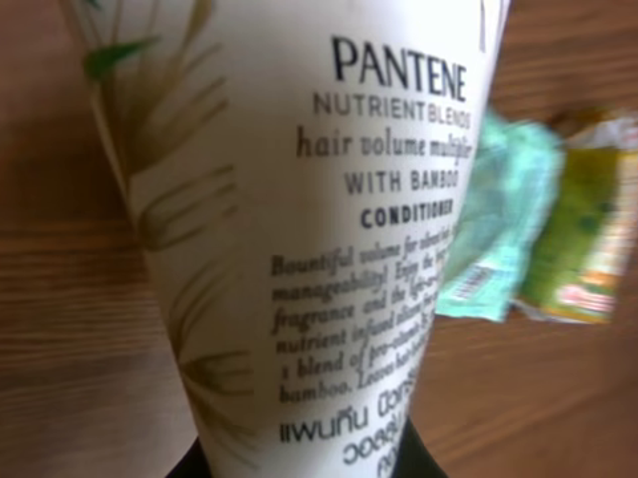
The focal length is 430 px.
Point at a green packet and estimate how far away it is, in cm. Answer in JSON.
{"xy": [584, 244], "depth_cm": 26.1}
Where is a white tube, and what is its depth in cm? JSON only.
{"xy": [289, 110], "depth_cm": 4.7}
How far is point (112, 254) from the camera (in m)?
0.218
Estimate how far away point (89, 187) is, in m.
0.210
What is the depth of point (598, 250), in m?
0.258
